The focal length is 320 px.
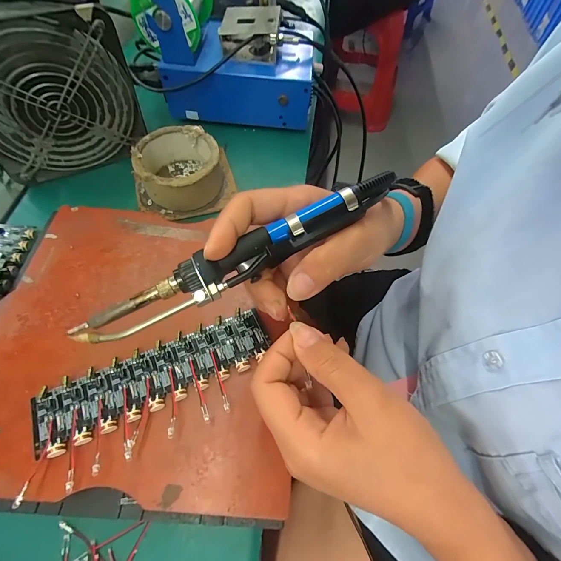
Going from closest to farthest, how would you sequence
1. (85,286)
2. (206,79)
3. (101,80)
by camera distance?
(85,286) < (101,80) < (206,79)

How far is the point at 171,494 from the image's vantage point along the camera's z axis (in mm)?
200

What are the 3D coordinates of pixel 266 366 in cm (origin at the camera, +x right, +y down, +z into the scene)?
(-0.8, 4.7, 17.5)

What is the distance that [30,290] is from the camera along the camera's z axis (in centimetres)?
26.0

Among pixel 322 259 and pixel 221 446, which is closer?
pixel 322 259

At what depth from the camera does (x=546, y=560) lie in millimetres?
170

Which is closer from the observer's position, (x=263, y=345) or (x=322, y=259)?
(x=322, y=259)

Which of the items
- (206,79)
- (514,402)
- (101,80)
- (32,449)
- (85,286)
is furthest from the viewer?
(206,79)

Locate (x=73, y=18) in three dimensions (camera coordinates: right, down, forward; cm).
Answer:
(-17.0, -21.5, 26.6)

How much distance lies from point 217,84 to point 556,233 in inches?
14.37

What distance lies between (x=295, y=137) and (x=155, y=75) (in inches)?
7.32

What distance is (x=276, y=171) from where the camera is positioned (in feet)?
1.310

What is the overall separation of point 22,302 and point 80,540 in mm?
175

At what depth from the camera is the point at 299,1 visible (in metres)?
0.651

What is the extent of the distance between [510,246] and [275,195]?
0.501 ft

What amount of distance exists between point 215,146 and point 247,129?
10.6cm

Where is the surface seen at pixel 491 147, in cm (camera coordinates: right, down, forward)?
(14.1, -8.9, 21.5)

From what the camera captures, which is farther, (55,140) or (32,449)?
(55,140)

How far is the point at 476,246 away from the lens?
22.0 centimetres

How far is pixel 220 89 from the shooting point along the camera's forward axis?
0.386 metres

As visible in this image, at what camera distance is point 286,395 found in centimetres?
16.8

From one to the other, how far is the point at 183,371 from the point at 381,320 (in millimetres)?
249

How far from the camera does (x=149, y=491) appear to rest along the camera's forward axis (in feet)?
0.656
